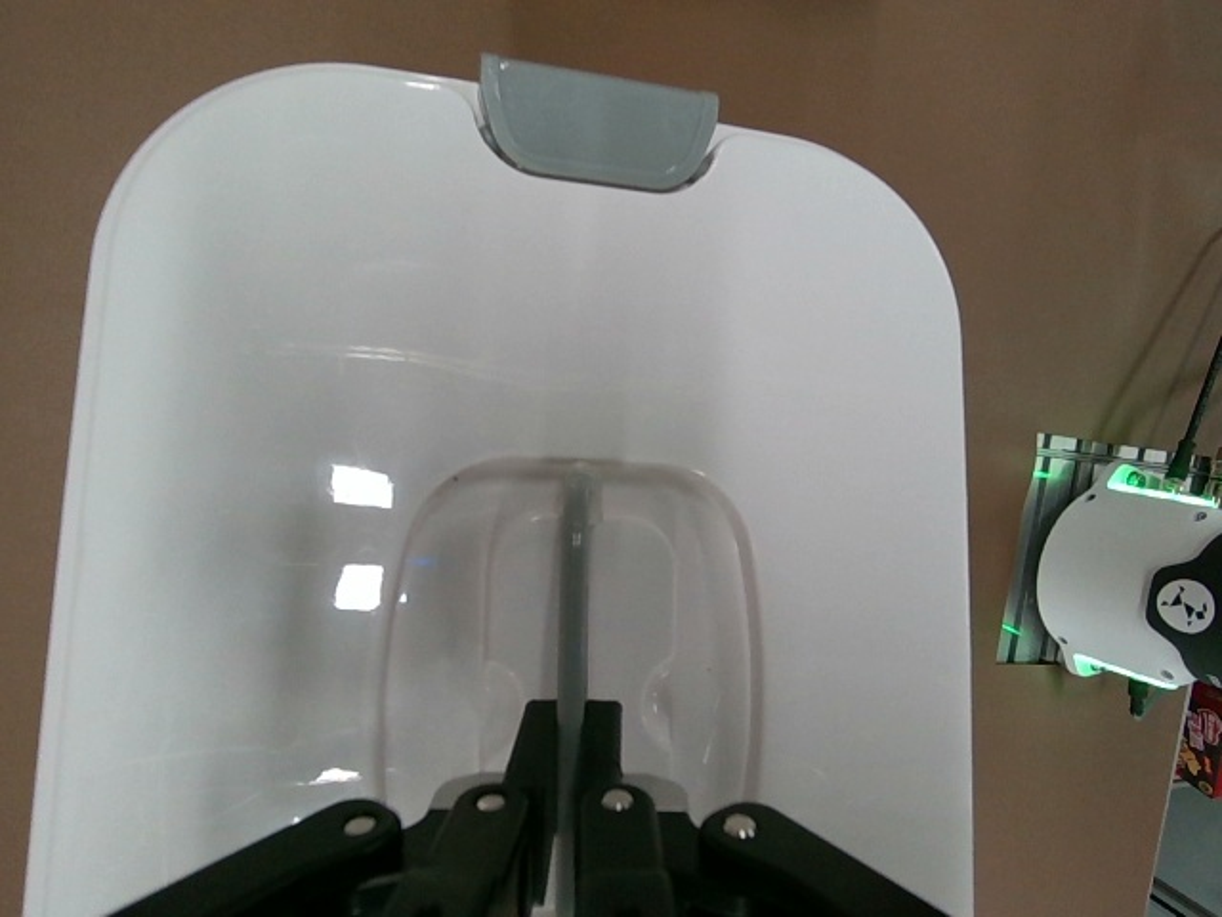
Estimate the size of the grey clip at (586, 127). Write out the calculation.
Actual size ≈ 5.5 cm
Edges: (483, 110), (707, 148)
Size in the image = √((707 - 483)² + (148 - 110)²) = 227 px
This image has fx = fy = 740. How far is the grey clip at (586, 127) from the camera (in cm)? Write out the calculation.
Distance = focal length · actual size / size in the image = 740 · 5.5 / 227 = 17.9 cm
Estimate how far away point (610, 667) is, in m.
0.196
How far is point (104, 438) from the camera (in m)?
0.149
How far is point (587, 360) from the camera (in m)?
0.190
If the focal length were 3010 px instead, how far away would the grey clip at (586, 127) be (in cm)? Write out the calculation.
Distance = focal length · actual size / size in the image = 3010 · 5.5 / 227 = 72.9 cm
